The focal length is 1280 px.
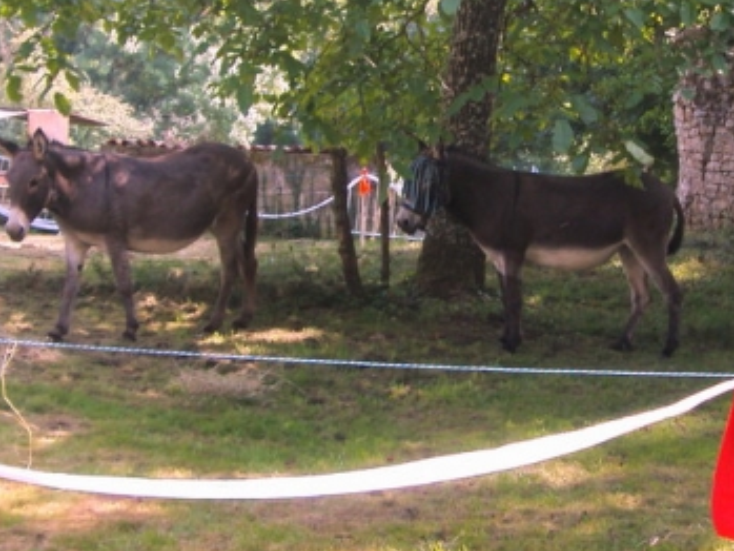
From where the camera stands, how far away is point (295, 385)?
28.6 feet

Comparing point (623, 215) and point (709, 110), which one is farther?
point (709, 110)

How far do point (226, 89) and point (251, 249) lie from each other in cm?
286

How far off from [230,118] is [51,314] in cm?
2627

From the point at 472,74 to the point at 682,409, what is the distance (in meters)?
7.08

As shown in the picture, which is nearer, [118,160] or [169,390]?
[169,390]

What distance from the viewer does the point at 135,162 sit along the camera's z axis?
10468mm

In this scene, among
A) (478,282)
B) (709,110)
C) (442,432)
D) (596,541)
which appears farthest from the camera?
(709,110)

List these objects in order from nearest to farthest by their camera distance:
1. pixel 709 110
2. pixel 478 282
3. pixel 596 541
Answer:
pixel 596 541 < pixel 478 282 < pixel 709 110

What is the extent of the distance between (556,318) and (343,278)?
2094mm

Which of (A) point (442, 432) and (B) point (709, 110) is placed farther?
(B) point (709, 110)

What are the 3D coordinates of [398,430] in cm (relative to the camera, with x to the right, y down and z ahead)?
(19, 91, 765)

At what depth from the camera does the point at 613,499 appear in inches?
239

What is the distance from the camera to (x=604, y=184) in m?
10.2

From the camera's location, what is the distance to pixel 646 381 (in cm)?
892

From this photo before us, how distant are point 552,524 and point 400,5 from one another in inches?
183

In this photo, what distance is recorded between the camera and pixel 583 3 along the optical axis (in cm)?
831

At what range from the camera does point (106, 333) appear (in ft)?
33.0

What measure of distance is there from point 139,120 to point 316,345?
2893cm

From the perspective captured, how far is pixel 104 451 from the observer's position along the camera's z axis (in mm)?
7032

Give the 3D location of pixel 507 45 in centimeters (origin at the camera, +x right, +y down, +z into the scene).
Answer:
(120, -196, 1073)

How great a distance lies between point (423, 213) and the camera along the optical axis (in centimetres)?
961

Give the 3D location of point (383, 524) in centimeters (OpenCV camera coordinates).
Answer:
(8, 109, 573)
